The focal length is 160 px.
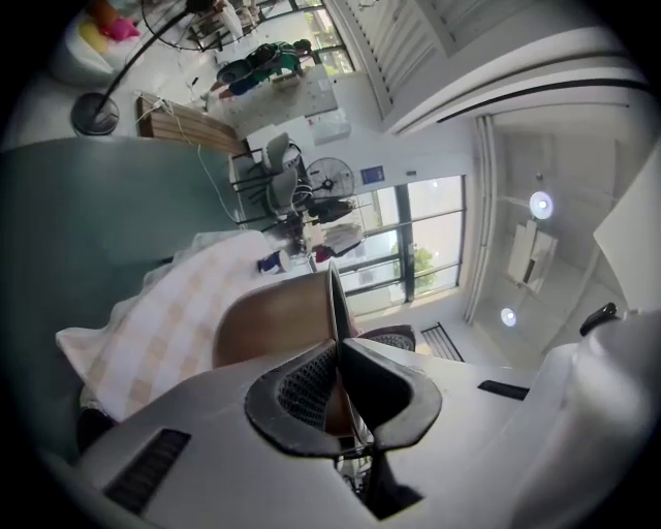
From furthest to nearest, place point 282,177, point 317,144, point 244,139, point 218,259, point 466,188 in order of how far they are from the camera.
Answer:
point 466,188
point 317,144
point 244,139
point 282,177
point 218,259

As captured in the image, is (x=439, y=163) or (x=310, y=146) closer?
(x=310, y=146)

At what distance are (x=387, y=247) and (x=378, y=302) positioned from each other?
5.760 feet

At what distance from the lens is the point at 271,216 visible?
1.48m

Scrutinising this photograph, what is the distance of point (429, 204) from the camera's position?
127.42 inches

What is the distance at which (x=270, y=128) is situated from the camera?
1857 mm

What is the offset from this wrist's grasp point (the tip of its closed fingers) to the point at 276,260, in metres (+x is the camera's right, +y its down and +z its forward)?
(-0.186, -0.063, 0.339)

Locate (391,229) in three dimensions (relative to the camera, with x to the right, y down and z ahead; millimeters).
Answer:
(1299, -802, 3516)

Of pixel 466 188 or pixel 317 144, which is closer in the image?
pixel 317 144

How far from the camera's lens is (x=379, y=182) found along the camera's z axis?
279.1 cm

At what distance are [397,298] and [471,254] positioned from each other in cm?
249.2

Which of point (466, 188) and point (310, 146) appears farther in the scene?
point (466, 188)

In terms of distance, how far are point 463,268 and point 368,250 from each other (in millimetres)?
3125

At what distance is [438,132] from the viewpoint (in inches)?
90.05

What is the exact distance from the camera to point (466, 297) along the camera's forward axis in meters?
4.33

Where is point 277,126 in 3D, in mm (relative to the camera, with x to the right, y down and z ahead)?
(-898, -2097, 1852)

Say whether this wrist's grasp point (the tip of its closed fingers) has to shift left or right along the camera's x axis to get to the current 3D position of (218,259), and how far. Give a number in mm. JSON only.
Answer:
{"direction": "left", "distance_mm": 281}

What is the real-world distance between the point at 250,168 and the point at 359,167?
1883mm

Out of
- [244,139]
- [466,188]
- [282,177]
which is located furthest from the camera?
[466,188]

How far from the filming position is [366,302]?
4.51 metres

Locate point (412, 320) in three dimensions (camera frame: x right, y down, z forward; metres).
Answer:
(2.448, 1.826, 4.605)

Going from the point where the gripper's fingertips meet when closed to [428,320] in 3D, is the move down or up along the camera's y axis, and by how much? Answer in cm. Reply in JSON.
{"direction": "down", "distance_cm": 184.8}

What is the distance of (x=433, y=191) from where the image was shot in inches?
121.98

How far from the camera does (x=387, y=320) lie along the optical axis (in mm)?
4515

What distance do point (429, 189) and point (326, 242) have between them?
261.6 cm

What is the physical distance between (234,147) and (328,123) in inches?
58.29

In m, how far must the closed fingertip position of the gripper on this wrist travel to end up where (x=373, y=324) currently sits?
4.93
